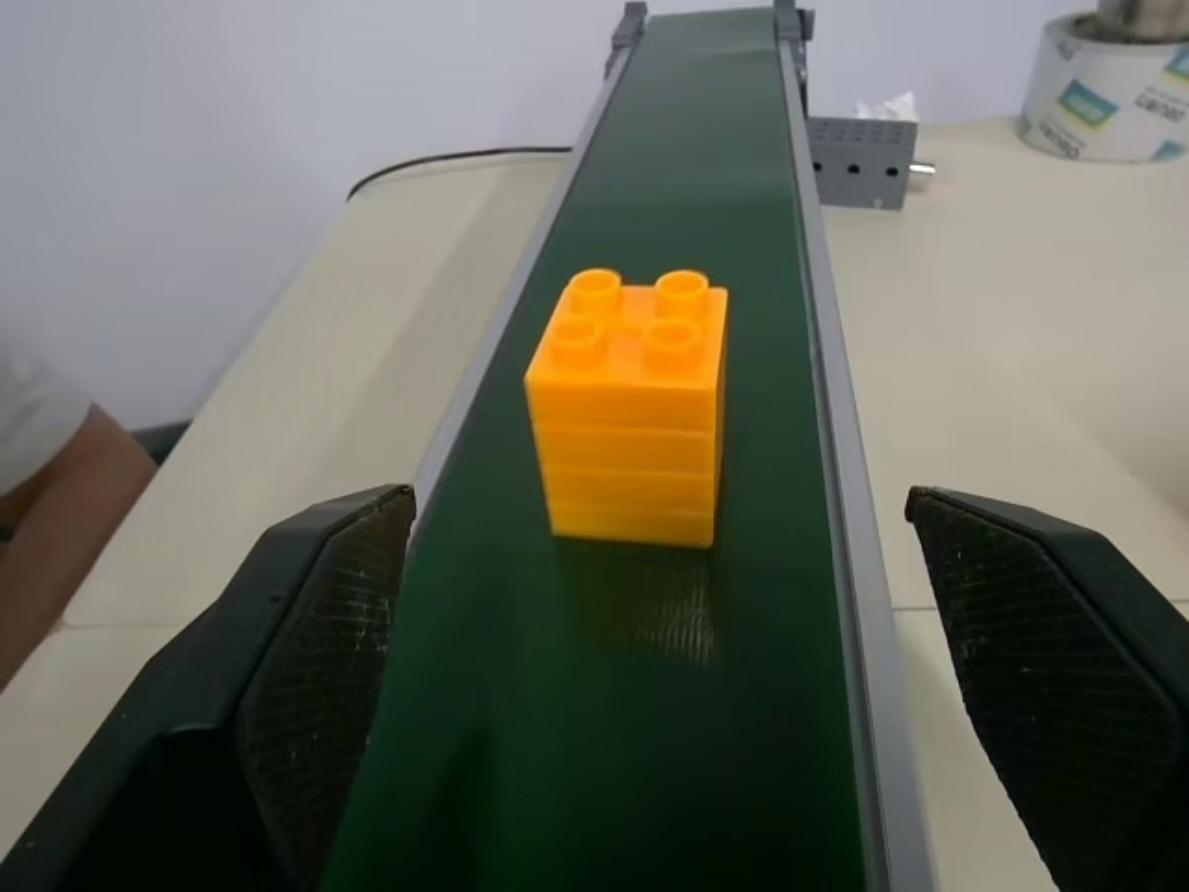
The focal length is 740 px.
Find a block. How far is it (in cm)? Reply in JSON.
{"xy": [625, 380], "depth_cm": 10.7}
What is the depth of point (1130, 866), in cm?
6.0
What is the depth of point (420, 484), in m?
0.147
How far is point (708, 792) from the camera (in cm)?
9.7
